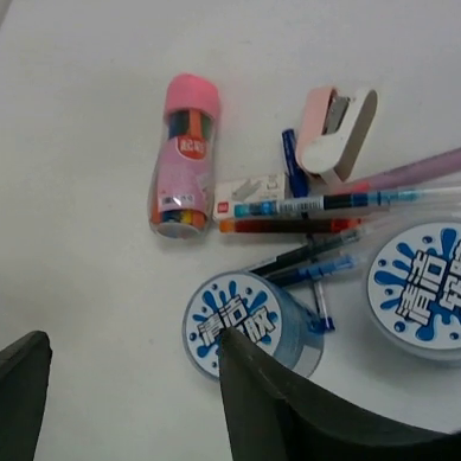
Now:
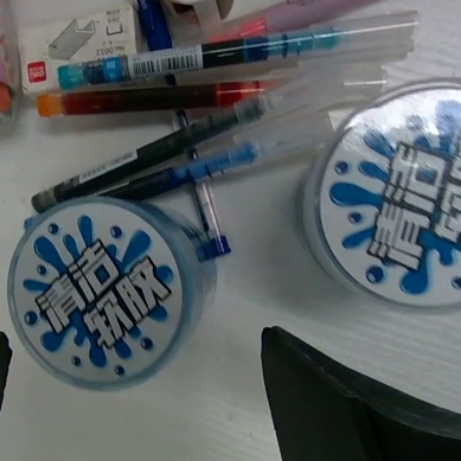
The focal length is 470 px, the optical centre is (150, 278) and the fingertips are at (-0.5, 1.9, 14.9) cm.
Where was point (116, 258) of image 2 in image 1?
[246, 305]
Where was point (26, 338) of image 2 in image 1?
[188, 348]
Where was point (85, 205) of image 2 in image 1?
[234, 275]
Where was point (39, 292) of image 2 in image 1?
[200, 322]
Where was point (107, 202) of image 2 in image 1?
[246, 274]
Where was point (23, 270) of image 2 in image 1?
[193, 309]
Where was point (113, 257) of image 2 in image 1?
[245, 305]
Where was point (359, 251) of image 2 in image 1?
[390, 312]
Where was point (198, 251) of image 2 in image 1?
[309, 324]
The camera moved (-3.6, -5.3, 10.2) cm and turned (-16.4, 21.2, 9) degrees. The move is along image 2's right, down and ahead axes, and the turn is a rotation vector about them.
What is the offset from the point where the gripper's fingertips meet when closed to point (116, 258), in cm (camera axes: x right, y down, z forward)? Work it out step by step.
In image 1: (246, 305)
Lens distortion: small
With the camera's turn undone = (246, 305) rotated by (16.4, -21.2, -9) degrees = (62, 166)
Disparity in y = 166 - 258 = -92 px
Pixels from centre = 166 - 278 = -112 px
Depth = (focal length * move down - pixels from centre * move ahead) / disparity = (470 * (-5.3) - (-112) * 10.2) / (-92) = (-2491 - (-1142.4)) / (-92) = -1348.6 / (-92) = 14.7 cm
Right of the camera = (x - centre x) * depth / focal length = (116 - 150) * 14.7 / 470 = -1.1 cm
Down from the camera = (y - centre y) * depth / focal length = (258 - 278) * 14.7 / 470 = -0.6 cm
From the fingertips = (right, down, depth) - fingertips = (-1.1, -0.6, 14.7) - (-0.5, 1.9, 14.9) = (-0.6, -2.5, -0.2) cm
Between the fingers? no
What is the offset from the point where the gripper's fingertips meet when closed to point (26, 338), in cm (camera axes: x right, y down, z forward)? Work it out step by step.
In image 1: (188, 348)
Lens distortion: small
With the camera's turn undone = (188, 348) rotated by (16.4, -21.2, -9) degrees = (10, 219)
Disparity in y = 219 - 338 = -119 px
Pixels from centre = 219 - 278 = -59 px
Depth = (focal length * move down - pixels from centre * move ahead) / disparity = (470 * (-5.3) - (-59) * 10.2) / (-119) = (-2491 - (-601.8)) / (-119) = -1889.2 / (-119) = 15.9 cm
Right of the camera = (x - centre x) * depth / focal length = (26 - 150) * 15.9 / 470 = -4.2 cm
Down from the camera = (y - centre y) * depth / focal length = (338 - 278) * 15.9 / 470 = 2.0 cm
From the fingertips = (right, down, depth) - fingertips = (-4.2, 2.0, 15.9) - (-0.5, 1.9, 14.9) = (-3.7, 0.1, 1.0) cm
Between the fingers? maybe
